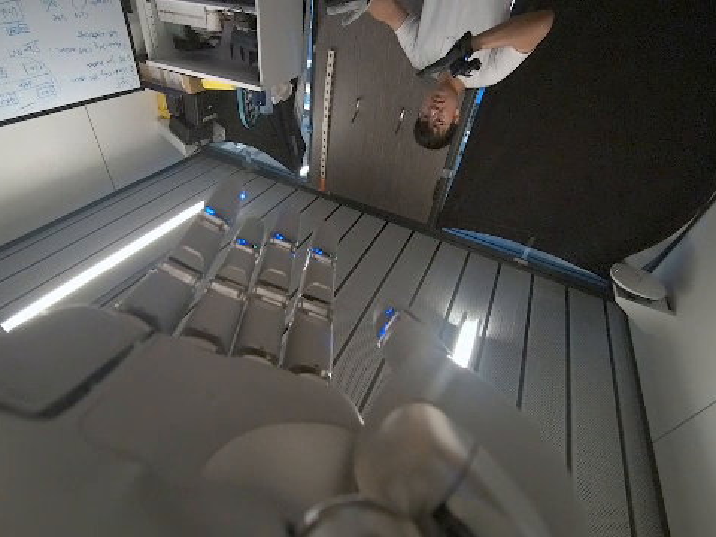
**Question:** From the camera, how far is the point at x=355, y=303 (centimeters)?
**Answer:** The point at x=355, y=303 sits 177 cm from the camera.

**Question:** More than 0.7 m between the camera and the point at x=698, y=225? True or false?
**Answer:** true

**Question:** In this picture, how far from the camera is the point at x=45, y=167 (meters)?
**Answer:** The point at x=45, y=167 sits 1.75 m from the camera.

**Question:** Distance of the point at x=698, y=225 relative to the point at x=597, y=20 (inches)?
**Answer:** The estimated distance from the point at x=698, y=225 to the point at x=597, y=20 is 38 in.

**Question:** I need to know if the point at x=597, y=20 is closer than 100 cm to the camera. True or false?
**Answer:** false

